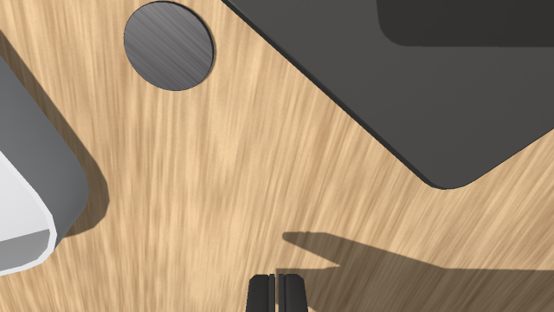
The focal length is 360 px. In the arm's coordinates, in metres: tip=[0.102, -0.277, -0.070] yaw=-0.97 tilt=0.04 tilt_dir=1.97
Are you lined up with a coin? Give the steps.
Coin: pixel (169, 45)
Going straight down, the gripper lands at: (278, 226)
Error right in the picture ≈ -0.030 m
Error up in the picture ≈ 0.066 m
Picture right, in the arm's axes = (cos(yaw), sin(yaw)) = (cos(-0.97), sin(-0.97)) = (0.565, -0.825)
Picture up, in the arm's axes = (-sin(yaw), cos(yaw)) = (0.825, 0.565)
Move = error right × picture right + error up × picture up = -0.030 × (0.565, -0.825) + 0.066 × (0.825, 0.565) = (0.038, 0.062) m
Target = tip + move = (0.102, -0.277) + (0.038, 0.062) = (0.140, -0.215) m
Distance to move = √(0.038² + 0.062²) = 0.073 m
Lined up (within 0.02 m)? 0.073 ≥ 0.02, so no
